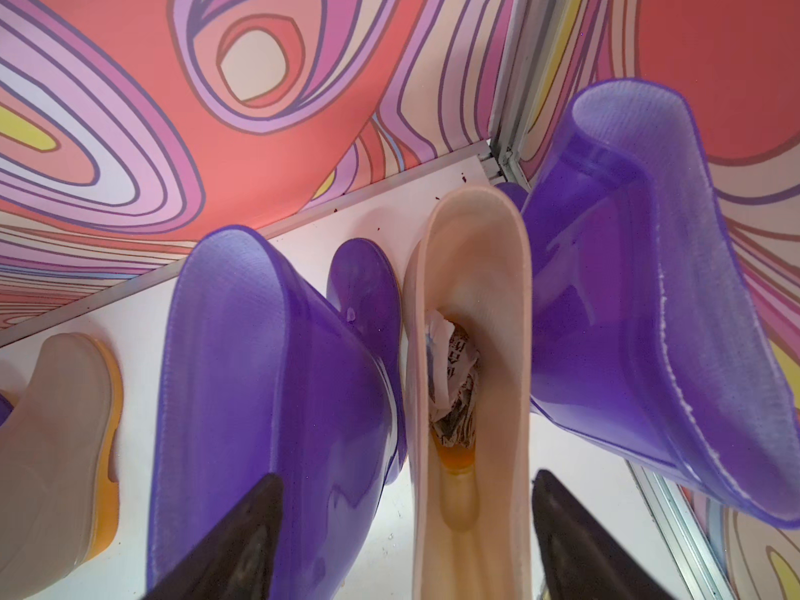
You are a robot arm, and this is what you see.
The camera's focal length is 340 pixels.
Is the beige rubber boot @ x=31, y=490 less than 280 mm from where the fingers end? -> nope
